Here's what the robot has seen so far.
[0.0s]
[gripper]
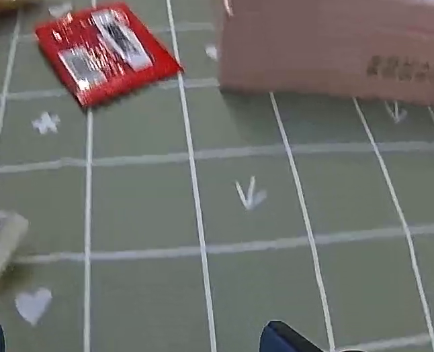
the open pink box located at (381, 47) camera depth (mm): 244
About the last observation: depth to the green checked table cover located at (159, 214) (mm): 223
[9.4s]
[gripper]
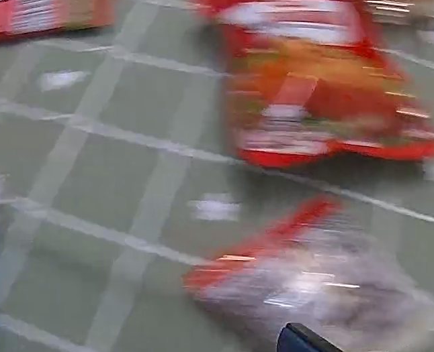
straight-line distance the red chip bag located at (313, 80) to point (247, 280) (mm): 96
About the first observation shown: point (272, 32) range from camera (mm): 237
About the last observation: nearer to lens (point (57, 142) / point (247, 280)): point (247, 280)
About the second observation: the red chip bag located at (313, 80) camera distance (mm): 227
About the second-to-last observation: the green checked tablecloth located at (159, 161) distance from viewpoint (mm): 240
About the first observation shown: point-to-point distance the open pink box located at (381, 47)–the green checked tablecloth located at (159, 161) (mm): 128
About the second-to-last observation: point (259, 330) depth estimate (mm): 196
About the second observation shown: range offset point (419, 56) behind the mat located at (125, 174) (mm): 48
